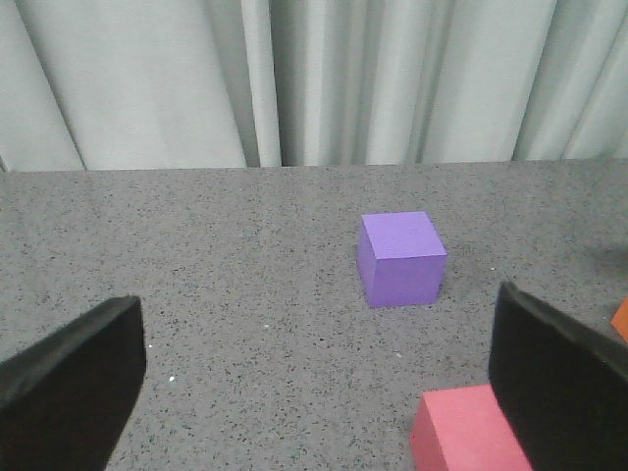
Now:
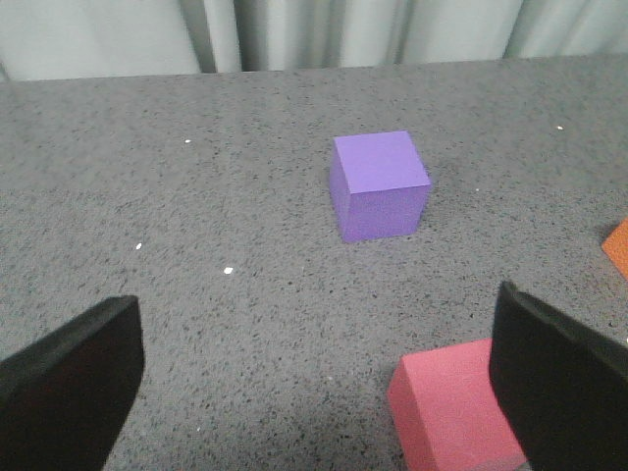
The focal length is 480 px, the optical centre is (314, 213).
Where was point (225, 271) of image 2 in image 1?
[263, 326]
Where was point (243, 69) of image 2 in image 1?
[283, 164]
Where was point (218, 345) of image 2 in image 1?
[255, 388]
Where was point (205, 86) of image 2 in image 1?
[250, 177]
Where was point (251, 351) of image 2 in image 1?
[285, 396]
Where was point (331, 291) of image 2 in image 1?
[358, 349]
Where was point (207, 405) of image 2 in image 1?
[244, 439]
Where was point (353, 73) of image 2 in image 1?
[378, 169]
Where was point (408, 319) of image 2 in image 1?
[430, 377]
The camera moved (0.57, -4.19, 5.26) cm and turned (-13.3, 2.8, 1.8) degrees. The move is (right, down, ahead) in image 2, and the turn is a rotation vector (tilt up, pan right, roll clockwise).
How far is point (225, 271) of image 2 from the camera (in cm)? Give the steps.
Same point in image 1: (263, 326)
Lens distortion: small
Corrected for the turn = (263, 326) rotated by (13.3, -2.8, -1.8) degrees = (243, 215)
Shift in y = 215 − 271 = -56 px
Pixels from centre = 215 − 213 = 2 px
Depth = (focal length × move down − pixels from centre × move ahead) ÷ shift = (480 × (-4.19) − 2 × 5.26) ÷ (-56) = (-2011.2 − 10.52) ÷ (-56) = -2021.72 ÷ (-56) = 36.1 cm
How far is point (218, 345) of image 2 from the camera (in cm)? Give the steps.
Same point in image 1: (255, 388)
Lens distortion: small
Corrected for the turn = (255, 388) rotated by (13.3, -2.8, -1.8) degrees = (238, 272)
Shift in y = 272 − 345 = -73 px
Pixels from centre = 272 − 213 = 59 px
Depth = (focal length × move down − pixels from centre × move ahead) ÷ shift = (480 × (-4.19) − 59 × 5.26) ÷ (-73) = (-2011.2 − 310.34) ÷ (-73) = -2321.54 ÷ (-73) = 31.8 cm
